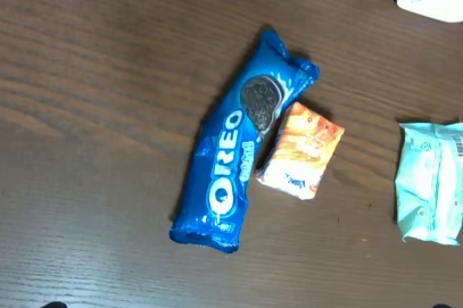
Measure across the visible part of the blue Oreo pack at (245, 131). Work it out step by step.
Actual size: about 18.5 cm
Opposite edges: (194, 243), (285, 48)
Apparent size = sqrt((285 - 194)^2 + (243 - 48)^2) = 215 px
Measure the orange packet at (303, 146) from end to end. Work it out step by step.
Actual size: about 7.1 cm
Opposite edges: (283, 190), (319, 115)
Apparent size = sqrt((319 - 283)^2 + (190 - 115)^2) = 83 px
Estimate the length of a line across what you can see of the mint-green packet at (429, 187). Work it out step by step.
Actual size: about 11.6 cm
Opposite edges: (428, 239), (431, 123)
Apparent size = sqrt((431 - 428)^2 + (239 - 123)^2) = 116 px
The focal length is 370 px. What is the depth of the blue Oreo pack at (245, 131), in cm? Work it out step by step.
Depth = focal length * actual size / apparent size = 370 * 18.5 / 215 = 31.8 cm
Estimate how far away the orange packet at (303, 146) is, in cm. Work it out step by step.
Depth = focal length * actual size / apparent size = 370 * 7.1 / 83 = 31.7 cm
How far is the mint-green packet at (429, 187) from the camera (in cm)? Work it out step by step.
Depth = focal length * actual size / apparent size = 370 * 11.6 / 116 = 37.0 cm
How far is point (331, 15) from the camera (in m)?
0.35
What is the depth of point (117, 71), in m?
0.30
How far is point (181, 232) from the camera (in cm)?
30.6
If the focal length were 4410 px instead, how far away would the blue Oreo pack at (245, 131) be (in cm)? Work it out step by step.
Depth = focal length * actual size / apparent size = 4410 * 18.5 / 215 = 379.5 cm
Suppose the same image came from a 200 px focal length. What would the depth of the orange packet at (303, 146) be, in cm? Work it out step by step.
Depth = focal length * actual size / apparent size = 200 * 7.1 / 83 = 17.1 cm
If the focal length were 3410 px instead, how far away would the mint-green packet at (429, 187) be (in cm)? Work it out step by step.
Depth = focal length * actual size / apparent size = 3410 * 11.6 / 116 = 341.0 cm
